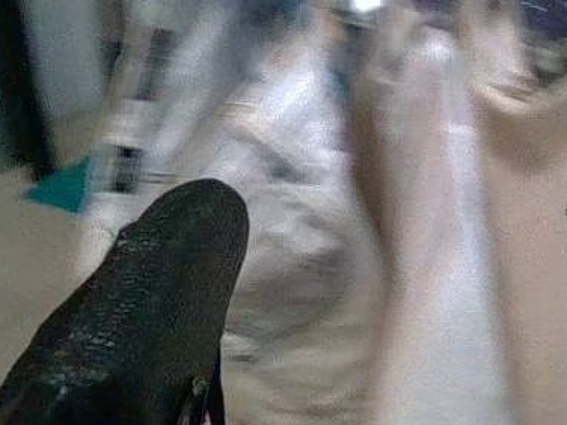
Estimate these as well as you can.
Tell me the distance from the camera to the spot at pixel (225, 210). Report lengths in metres. Just the number.
0.10
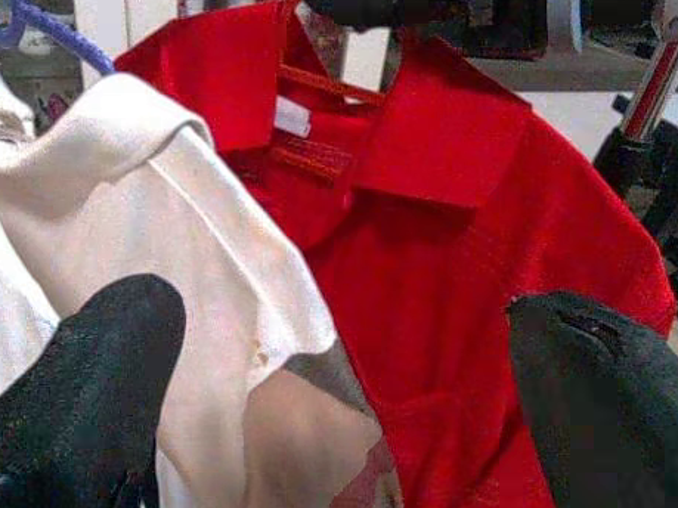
Tell me the distance from the camera to the spot at pixel (43, 384). Report lengths in metres. Just the number.
0.07
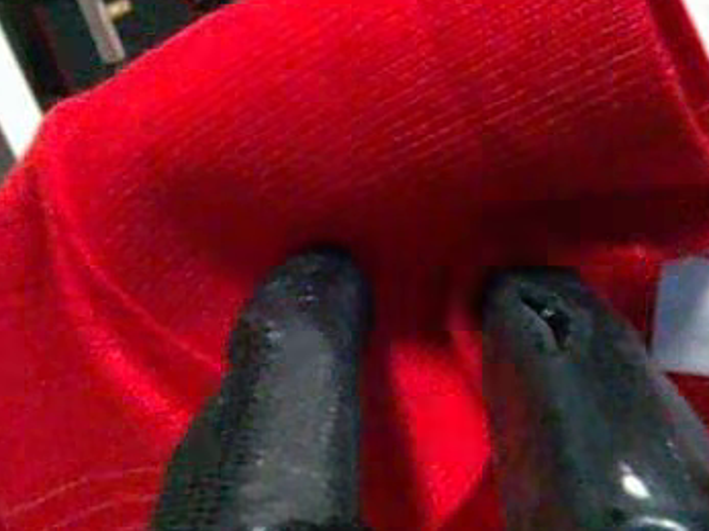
Tell me the distance from the camera to the spot at pixel (583, 141). Report lengths in metres. Just the number.
0.08
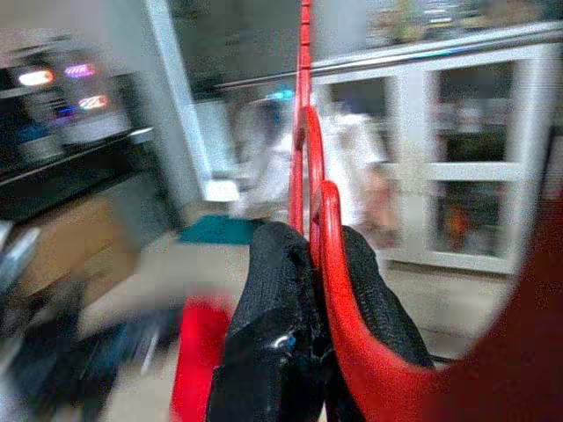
Tell me the distance from the camera to the spot at pixel (493, 59). Report lengths in metres. Just the number.
1.00
